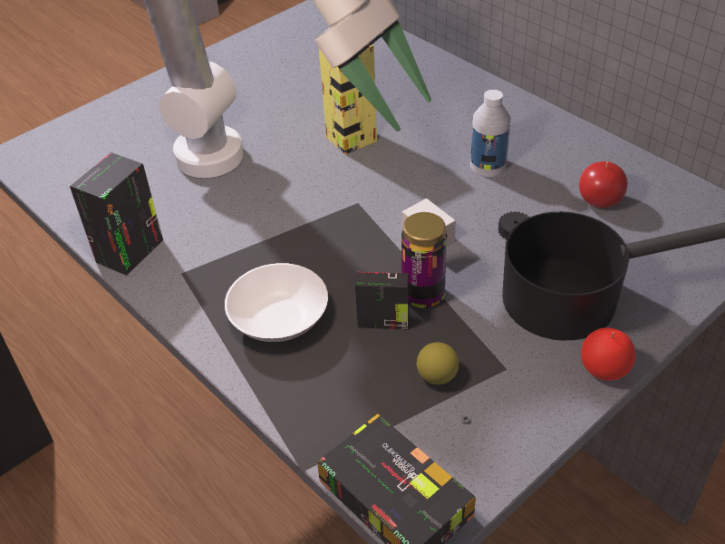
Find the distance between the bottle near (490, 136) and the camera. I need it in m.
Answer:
1.46
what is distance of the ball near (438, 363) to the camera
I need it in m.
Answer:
1.17
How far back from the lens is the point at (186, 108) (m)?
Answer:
1.45
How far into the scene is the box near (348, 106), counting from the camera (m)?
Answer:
1.52
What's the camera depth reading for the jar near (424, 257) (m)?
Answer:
1.23
